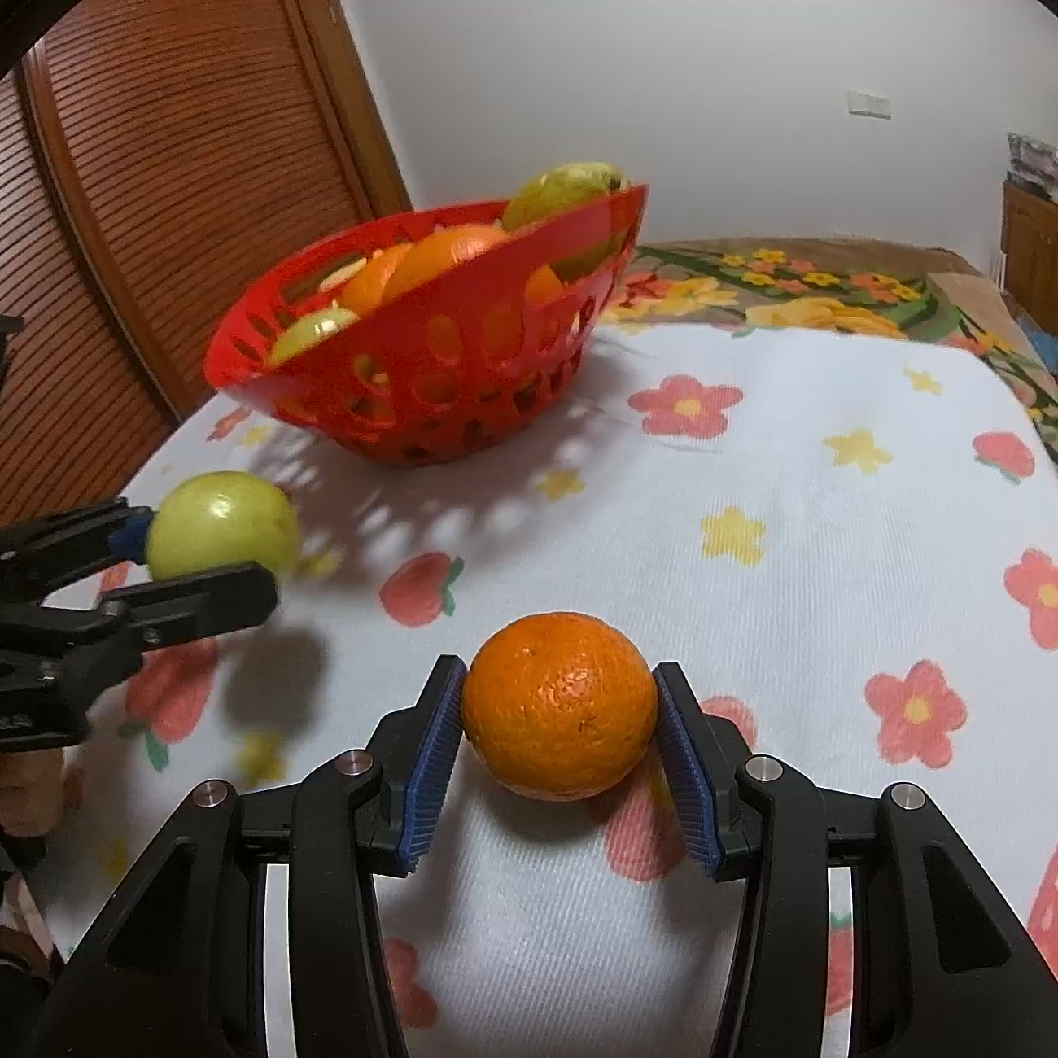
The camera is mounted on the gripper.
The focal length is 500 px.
**Question:** If the pale green fruit at pixel (292, 339) is ranked as less distant from the camera than the big yellow-green fruit at pixel (225, 516), is that ranking wrong or correct?
**Answer:** Wrong

**Question:** Does moving the pale green fruit at pixel (292, 339) to the image centre require decreasing its x-coordinate?
**Answer:** No

**Question:** Suppose the big yellow-green fruit at pixel (225, 516) was accidentally set down in the small orange at pixel (559, 696)'s spot. To return it, should it go left or right in this view?
**Answer:** Left

**Question:** Scanning sideways across the image, starting from which edge, right or left, would the big yellow-green fruit at pixel (225, 516) turn up later?
**Answer:** Right

**Question:** After a quarter turn clockwise, is the small orange at pixel (559, 696) below or above the pale green fruit at pixel (292, 339)?
**Answer:** Below

**Question:** Suppose one were moved onto the camera's line of sight to the other, both keeping their distances. Which of the big yellow-green fruit at pixel (225, 516) or the pale green fruit at pixel (292, 339) would do the blocking?
**Answer:** The big yellow-green fruit

